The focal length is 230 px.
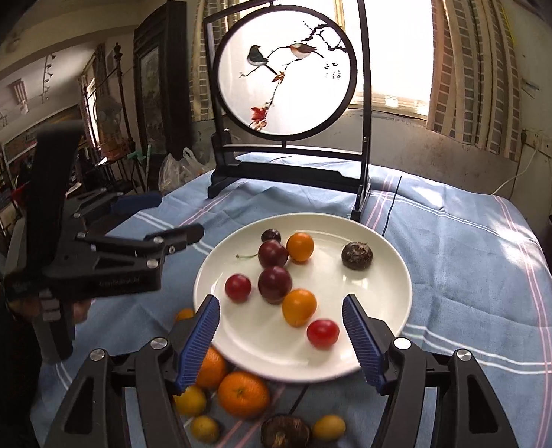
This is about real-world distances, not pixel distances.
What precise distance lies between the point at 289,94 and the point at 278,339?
16.33 inches

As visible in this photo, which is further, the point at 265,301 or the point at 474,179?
the point at 474,179

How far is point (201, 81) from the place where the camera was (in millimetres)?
1023

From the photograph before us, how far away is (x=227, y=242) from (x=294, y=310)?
0.490ft

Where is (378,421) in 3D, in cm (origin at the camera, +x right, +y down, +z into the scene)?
(9.0, 17.1, 12.8)

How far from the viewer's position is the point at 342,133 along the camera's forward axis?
1.04 metres

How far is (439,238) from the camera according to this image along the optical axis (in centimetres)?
32.6

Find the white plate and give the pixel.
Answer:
[388, 284]

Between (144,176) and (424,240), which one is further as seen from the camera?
(144,176)

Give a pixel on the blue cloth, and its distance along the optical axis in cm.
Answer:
(466, 277), 24.7 cm

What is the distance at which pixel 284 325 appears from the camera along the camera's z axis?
229mm

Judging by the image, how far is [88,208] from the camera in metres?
0.15

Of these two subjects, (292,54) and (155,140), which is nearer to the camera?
(292,54)

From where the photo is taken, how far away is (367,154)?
1.233 feet

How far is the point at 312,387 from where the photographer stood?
17.0 cm

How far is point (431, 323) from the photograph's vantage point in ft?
0.67

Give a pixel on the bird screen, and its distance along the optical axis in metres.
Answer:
[284,72], 0.372 metres

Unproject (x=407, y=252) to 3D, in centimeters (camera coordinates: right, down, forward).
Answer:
(20.4, 4.2, 31.2)

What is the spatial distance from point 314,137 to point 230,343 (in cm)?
112.2

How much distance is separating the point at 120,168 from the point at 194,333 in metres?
3.33
